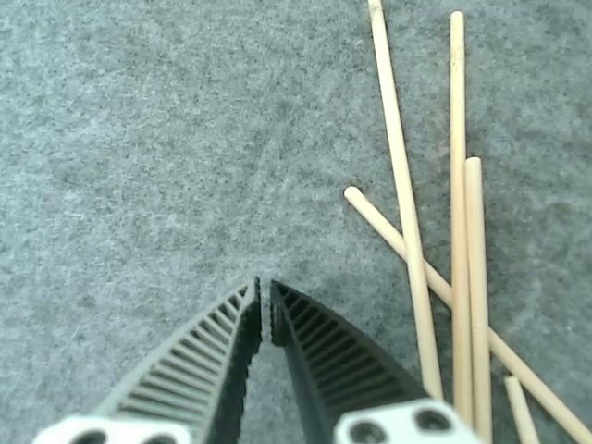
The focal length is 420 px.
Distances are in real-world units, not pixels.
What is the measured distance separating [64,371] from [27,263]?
4.3 cm

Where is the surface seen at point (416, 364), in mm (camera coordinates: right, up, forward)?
(43, -50, 148)

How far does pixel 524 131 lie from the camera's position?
0.563ft

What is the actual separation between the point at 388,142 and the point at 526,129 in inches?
2.27

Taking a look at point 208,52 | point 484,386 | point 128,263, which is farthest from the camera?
point 208,52

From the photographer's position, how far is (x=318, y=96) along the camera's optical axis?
0.572 ft

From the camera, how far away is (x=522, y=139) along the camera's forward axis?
0.171 metres

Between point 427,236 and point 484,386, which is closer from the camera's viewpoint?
point 484,386

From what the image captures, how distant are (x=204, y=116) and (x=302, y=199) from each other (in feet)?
0.177

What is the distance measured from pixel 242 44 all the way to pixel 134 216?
86mm

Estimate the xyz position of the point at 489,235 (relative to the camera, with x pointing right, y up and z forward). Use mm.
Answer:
(74, -5, 160)

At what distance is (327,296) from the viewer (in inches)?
6.04

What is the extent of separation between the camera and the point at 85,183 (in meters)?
0.165

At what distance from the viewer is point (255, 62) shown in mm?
178

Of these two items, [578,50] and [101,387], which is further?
[578,50]

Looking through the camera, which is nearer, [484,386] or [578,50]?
[484,386]

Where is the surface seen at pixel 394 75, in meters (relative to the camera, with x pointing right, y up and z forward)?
(0.042, 0.062, 0.177)

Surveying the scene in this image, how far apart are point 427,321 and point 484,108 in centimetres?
9.2

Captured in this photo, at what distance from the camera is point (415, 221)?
0.516 feet

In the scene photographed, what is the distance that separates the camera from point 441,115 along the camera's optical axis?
0.566ft

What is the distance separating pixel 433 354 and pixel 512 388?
28 mm

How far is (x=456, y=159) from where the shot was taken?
16.3 centimetres

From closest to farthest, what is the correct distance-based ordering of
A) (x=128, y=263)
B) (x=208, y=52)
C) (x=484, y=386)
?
(x=484, y=386) < (x=128, y=263) < (x=208, y=52)
